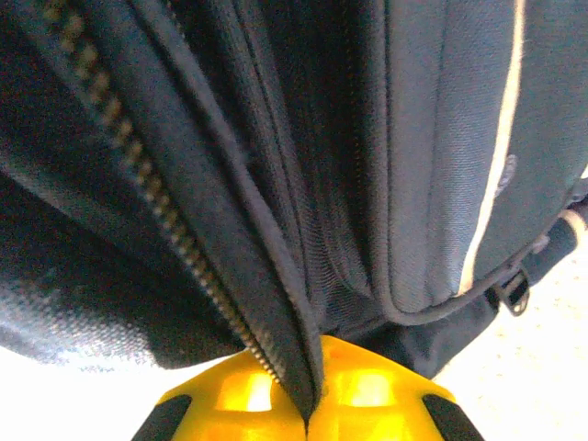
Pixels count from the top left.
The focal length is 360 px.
* **the spot at (258, 381) compared to the spot at (472, 390), nearer:** spot at (258, 381)
* **camera-to-spot at (565, 397) distance (mm):** 582
* **the spot at (223, 398)/the spot at (115, 420) farther from lens:** spot at (115, 420)
* **direct distance the spot at (565, 397)–the spot at (258, 381) (mm):** 724
